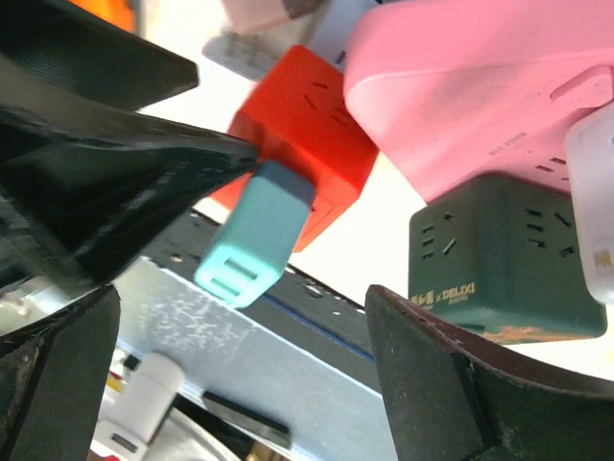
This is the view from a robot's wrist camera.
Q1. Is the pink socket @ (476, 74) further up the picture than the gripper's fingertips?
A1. Yes.

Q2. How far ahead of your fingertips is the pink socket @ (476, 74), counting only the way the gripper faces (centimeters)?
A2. Close to 3.4 centimeters.

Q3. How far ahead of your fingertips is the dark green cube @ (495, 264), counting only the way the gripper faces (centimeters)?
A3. Close to 0.8 centimeters.

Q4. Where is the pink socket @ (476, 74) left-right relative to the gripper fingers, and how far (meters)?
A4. Roughly 0.070 meters to the right for the pink socket @ (476, 74).

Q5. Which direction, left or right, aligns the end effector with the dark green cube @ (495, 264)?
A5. Right, that's it.

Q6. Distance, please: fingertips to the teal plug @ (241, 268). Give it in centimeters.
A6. Approximately 0.9 centimeters.

